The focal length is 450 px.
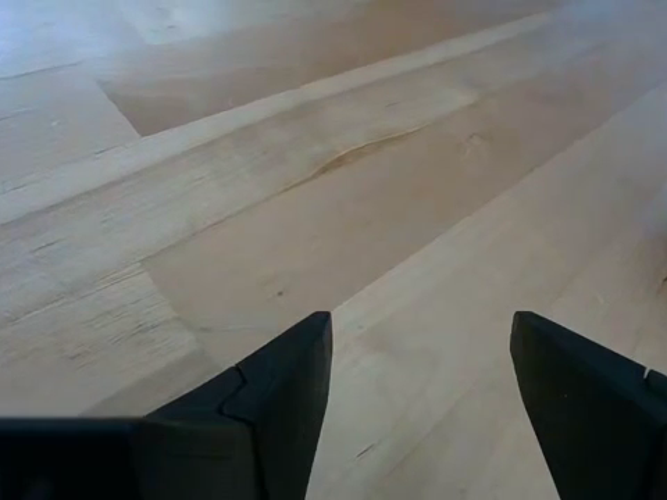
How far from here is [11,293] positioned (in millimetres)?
130

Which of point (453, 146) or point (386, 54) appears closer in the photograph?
point (453, 146)

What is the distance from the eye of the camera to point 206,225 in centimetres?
15.7

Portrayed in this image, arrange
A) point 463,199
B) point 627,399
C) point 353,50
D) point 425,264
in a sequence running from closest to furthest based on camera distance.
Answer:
point 627,399
point 425,264
point 463,199
point 353,50

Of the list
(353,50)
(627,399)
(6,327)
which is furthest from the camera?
(353,50)

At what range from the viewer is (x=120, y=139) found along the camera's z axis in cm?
17.0

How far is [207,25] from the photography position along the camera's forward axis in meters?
0.22

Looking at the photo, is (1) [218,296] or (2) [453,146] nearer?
(1) [218,296]

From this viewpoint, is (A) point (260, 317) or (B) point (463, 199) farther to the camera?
(B) point (463, 199)

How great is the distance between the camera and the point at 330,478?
11.9 centimetres

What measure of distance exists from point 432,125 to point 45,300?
17.3 centimetres

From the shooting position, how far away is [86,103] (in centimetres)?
17.7

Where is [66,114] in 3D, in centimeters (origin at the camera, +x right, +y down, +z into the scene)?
(-9.7, -4.9, 17.2)

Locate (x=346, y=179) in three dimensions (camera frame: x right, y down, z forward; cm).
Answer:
(0.6, -2.9, 18.4)

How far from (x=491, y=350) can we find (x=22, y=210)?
15.7 cm

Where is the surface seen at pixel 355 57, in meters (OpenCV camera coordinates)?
(0.012, -0.101, 0.236)

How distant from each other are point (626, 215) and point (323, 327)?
0.19 metres

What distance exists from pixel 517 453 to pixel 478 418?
0.050 feet

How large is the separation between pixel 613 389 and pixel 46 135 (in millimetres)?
184

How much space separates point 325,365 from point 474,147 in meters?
0.16

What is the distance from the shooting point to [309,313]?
0.479ft

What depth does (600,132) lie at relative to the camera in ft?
0.82

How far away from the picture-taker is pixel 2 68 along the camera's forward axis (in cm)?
17.8
